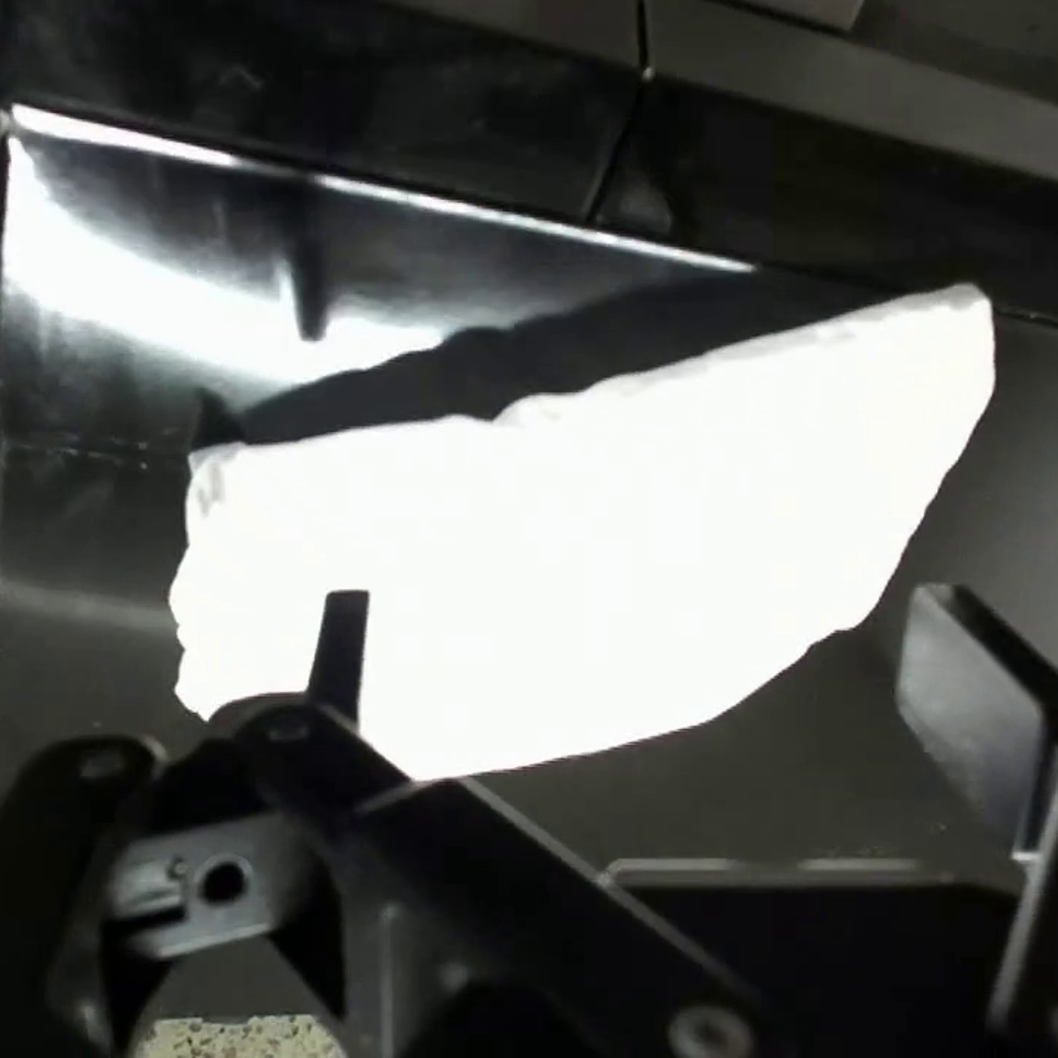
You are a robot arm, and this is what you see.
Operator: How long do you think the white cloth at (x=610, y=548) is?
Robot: 6.2 inches
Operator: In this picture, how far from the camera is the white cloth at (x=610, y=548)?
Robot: 8.6 inches
